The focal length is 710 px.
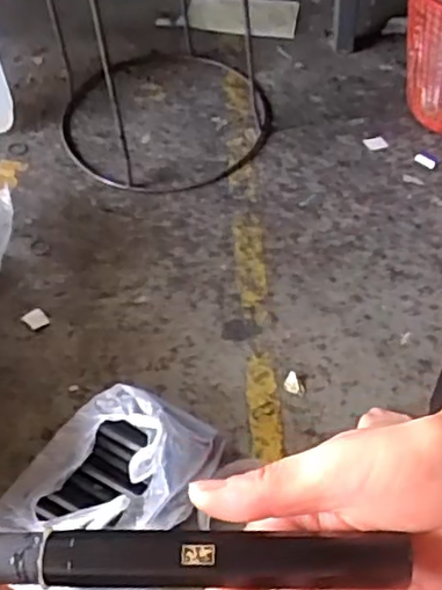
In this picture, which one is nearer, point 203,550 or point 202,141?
point 203,550

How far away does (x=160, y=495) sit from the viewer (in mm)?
734

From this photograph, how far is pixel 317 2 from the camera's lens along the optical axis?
134.4 centimetres

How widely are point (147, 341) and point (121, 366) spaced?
0.054 meters

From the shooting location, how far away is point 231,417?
35.34 inches

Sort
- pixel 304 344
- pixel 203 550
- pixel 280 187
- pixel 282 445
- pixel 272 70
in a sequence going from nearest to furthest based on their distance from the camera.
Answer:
1. pixel 203 550
2. pixel 282 445
3. pixel 304 344
4. pixel 280 187
5. pixel 272 70

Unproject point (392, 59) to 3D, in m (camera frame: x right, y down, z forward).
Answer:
(0.310, -0.422, 1.272)

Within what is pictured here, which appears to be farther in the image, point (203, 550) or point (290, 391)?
point (290, 391)

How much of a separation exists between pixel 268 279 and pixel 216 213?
0.153m

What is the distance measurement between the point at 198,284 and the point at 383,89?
0.509 meters

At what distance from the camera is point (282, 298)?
1001 mm

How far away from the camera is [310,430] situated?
2.861 ft

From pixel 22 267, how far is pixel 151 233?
19.3 cm

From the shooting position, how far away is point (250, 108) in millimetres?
1246

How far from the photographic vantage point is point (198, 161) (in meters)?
1.162

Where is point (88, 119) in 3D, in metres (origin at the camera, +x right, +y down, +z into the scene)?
(-0.221, -0.295, 1.239)

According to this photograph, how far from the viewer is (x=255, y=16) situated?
1.332m

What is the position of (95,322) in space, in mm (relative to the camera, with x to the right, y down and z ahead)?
(-173, 40, 1000)

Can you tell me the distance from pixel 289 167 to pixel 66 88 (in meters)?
0.427

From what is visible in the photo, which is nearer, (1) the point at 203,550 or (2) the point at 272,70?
(1) the point at 203,550

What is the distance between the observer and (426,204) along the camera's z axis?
3.501 feet

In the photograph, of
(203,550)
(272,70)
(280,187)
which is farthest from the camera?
(272,70)

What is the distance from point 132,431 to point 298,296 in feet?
1.067
